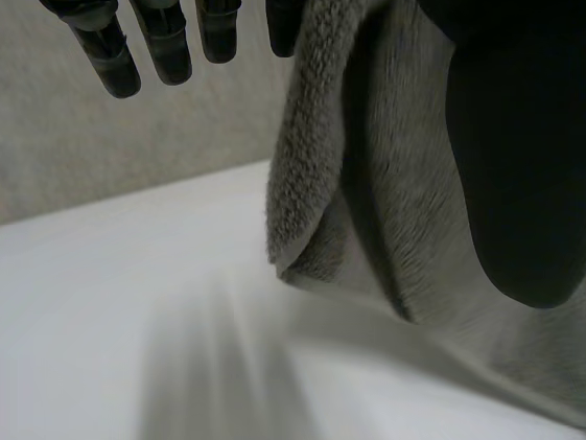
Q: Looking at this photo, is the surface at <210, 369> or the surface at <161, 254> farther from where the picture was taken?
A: surface at <161, 254>
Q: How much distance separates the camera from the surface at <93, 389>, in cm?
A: 27.7
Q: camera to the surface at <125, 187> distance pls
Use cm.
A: 69.5
